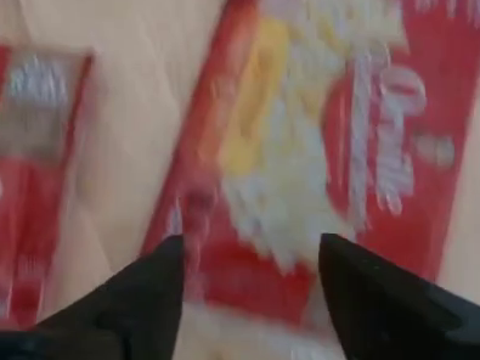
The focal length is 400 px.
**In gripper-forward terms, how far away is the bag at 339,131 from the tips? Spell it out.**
Five centimetres.

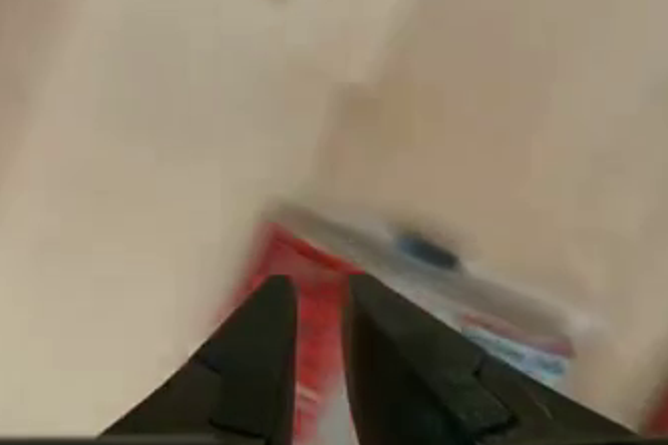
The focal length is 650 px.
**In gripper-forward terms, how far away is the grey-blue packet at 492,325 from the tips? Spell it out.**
Nine centimetres.

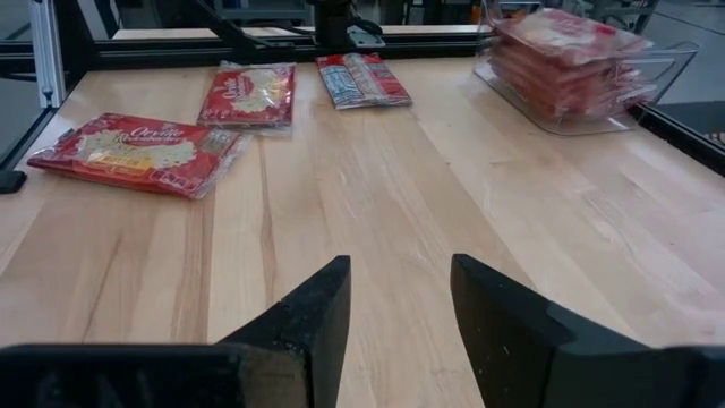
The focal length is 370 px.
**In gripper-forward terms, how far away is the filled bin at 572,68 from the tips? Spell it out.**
Thirty-five centimetres.

